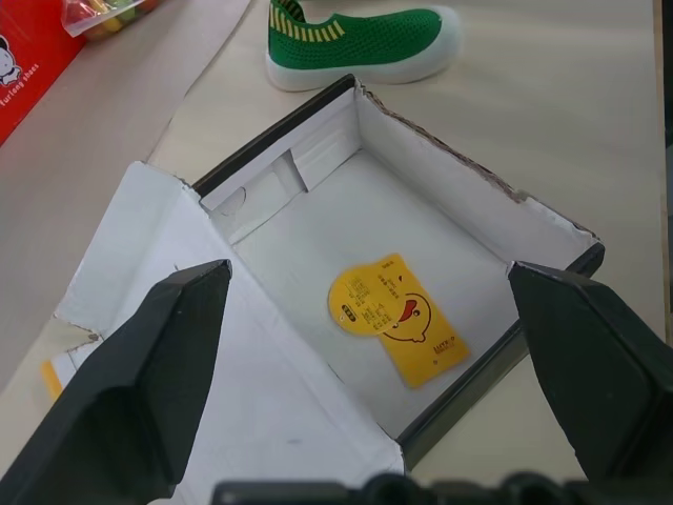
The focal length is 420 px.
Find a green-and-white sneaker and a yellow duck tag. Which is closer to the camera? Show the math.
Green-and-white sneaker: at (405, 46), depth ~ 32.1 cm
Yellow duck tag: at (424, 346), depth ~ 23.6 cm
Compare the depths: 23.6 < 32.1
Answer: yellow duck tag
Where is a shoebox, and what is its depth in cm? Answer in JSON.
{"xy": [344, 186], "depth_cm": 29.5}
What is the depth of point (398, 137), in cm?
25.3
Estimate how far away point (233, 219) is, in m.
0.26
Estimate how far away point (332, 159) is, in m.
0.29
